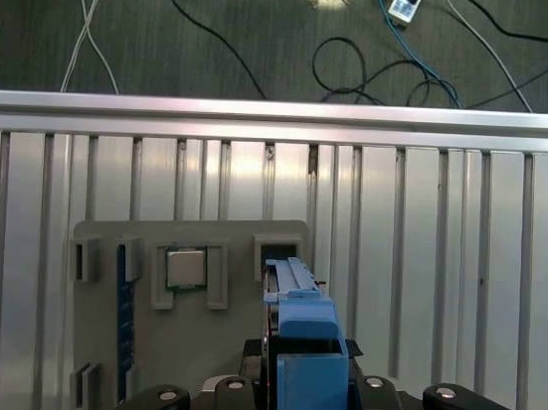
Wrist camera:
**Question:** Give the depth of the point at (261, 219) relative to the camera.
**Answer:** 36 centimetres.

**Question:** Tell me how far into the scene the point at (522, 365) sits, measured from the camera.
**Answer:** 36 centimetres.

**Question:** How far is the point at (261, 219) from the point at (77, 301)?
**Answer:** 18 centimetres.

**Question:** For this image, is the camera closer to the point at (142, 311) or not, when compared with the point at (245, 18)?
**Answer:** Yes.

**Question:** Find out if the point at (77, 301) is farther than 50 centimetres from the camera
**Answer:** No.

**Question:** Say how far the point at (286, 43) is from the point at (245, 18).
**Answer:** 15 centimetres.

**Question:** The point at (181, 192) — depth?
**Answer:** 36 centimetres.

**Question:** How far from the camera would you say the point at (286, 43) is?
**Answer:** 122 centimetres.

